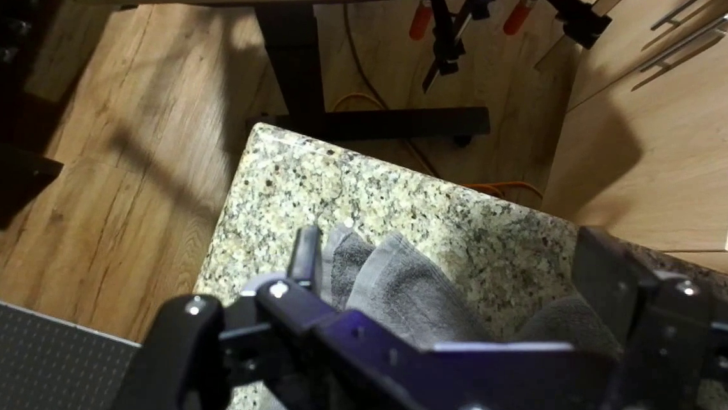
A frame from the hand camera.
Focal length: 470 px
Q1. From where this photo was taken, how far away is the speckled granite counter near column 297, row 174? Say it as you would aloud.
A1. forty-seven centimetres

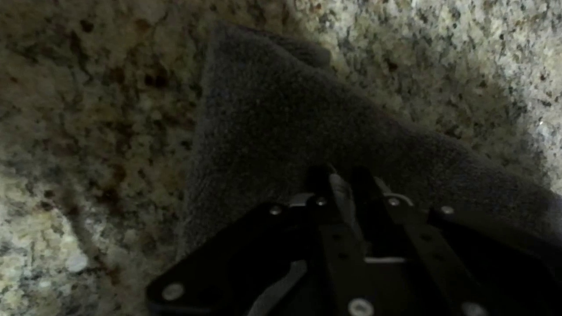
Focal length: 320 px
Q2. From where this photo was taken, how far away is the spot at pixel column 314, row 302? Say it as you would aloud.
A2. eight centimetres

